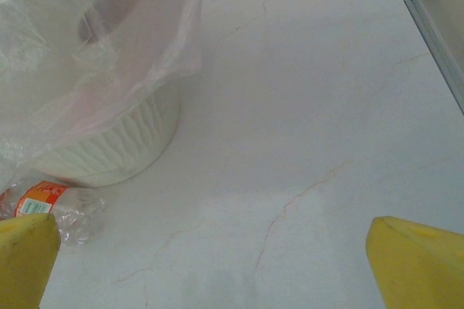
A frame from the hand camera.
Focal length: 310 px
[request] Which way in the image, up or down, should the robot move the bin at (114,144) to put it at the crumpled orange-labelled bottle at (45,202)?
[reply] down
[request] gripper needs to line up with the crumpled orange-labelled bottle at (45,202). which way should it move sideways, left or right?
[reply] left
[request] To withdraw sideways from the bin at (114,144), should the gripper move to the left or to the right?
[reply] right
